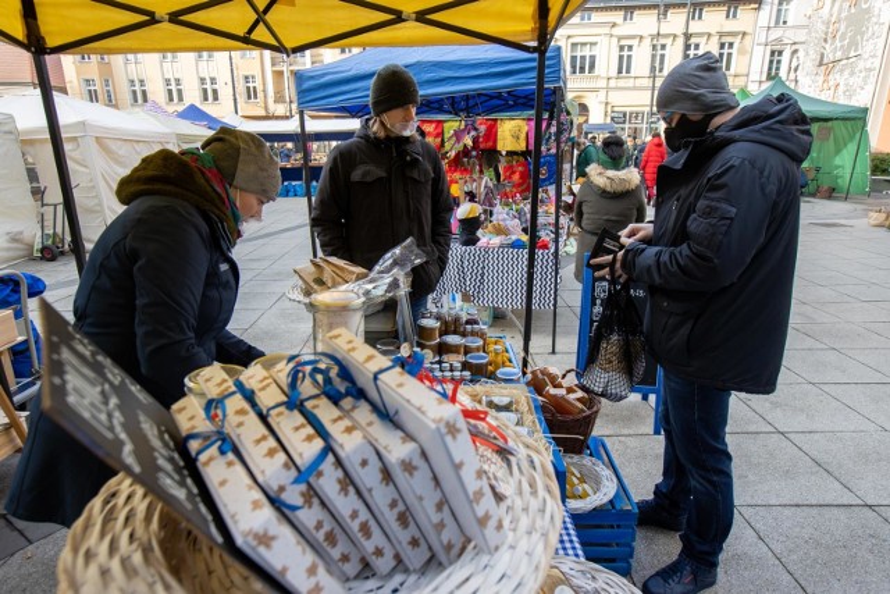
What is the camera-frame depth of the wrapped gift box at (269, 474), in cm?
74.4
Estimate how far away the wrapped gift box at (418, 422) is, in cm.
75.0
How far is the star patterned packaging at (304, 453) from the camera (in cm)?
75.1
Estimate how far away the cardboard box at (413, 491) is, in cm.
75.8
